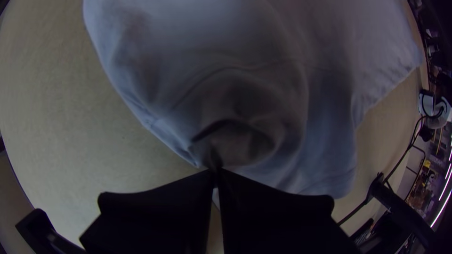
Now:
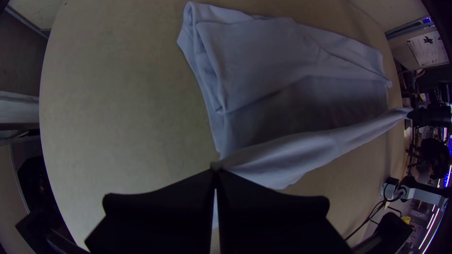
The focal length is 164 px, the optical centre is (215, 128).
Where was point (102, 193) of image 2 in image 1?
[21, 132]
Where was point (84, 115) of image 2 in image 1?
[10, 60]
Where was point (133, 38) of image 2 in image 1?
out of view
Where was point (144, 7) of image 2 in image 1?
out of view
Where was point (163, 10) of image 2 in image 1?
out of view
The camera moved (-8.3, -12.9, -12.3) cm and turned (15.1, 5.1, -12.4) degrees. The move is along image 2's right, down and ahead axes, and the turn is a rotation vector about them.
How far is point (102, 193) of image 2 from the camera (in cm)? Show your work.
In image 1: (21, 132)
Lens distortion: too large to triangulate
Depth ≈ 19.2 cm
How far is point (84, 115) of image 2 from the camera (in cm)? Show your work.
In image 1: (10, 60)
Lens distortion: too large to triangulate
Depth ≈ 18.5 cm
